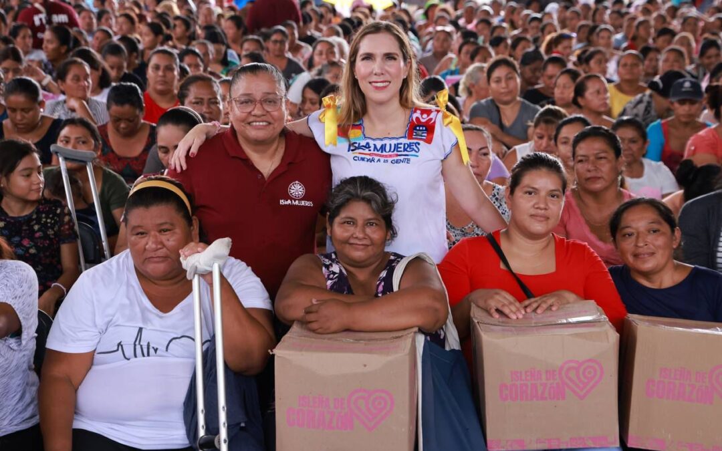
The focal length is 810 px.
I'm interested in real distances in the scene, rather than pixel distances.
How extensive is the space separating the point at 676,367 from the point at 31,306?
226 centimetres

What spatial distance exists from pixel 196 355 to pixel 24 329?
2.31ft

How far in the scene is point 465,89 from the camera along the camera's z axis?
27.2 feet

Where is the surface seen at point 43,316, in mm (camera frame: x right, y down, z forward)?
(-1324, 379, 3361)

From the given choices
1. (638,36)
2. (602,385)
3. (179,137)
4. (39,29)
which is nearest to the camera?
(602,385)

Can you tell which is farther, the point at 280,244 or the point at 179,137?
the point at 179,137

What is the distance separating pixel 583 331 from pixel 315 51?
749 centimetres

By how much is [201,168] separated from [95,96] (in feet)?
14.9

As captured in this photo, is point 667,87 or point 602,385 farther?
point 667,87

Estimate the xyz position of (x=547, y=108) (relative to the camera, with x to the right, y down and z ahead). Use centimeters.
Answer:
(143, -90, 620)

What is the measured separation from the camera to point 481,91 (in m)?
8.09

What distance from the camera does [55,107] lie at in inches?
273

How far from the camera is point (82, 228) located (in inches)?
173

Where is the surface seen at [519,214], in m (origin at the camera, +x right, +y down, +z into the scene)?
(0.65, -0.04, 3.34)

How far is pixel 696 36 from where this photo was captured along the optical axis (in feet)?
43.2

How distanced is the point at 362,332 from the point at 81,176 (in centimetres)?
277

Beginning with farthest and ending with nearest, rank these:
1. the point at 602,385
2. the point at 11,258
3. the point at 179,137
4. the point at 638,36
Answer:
the point at 638,36, the point at 179,137, the point at 11,258, the point at 602,385

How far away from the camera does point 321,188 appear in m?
3.52

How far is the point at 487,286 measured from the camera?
330 centimetres

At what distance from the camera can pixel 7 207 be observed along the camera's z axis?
4219 mm

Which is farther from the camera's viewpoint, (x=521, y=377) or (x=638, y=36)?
(x=638, y=36)

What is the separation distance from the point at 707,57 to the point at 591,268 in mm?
8417

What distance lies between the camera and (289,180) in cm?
347
